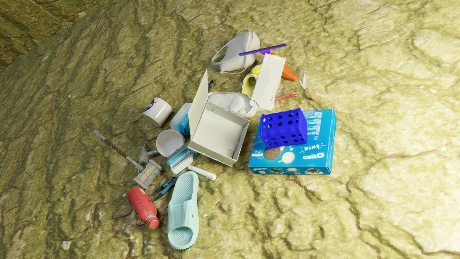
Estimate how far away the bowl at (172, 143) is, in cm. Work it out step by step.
Edge pixels: (158, 151), (181, 134)
Real span across the line of sight: about 10.8 cm
Span in the image = sqrt((181 - 158)^2 + (151 - 134)^2) = 29 px
Focal length: about 330 px
Depth = focal length * real span / span in the image = 330 * 10.8 / 29 = 122.9 cm
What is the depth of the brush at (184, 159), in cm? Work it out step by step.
Edge pixels: (171, 171), (197, 152)
Real span across the line of sight: about 11.3 cm
Span in the image = sqrt((197 - 171)^2 + (171 - 152)^2) = 32 px
Depth = focal length * real span / span in the image = 330 * 11.3 / 32 = 116.5 cm
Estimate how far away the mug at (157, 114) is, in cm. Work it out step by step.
Edge pixels: (165, 101), (149, 122)
Real span across the line of sight: about 11.1 cm
Span in the image = sqrt((165 - 149)^2 + (122 - 101)^2) = 26 px
Depth = focal length * real span / span in the image = 330 * 11.1 / 26 = 140.9 cm
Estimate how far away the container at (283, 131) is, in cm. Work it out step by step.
Edge pixels: (260, 132), (307, 124)
Real span across the line of sight: about 13.6 cm
Span in the image = sqrt((307 - 260)^2 + (132 - 124)^2) = 48 px
Depth = focal length * real span / span in the image = 330 * 13.6 / 48 = 93.5 cm
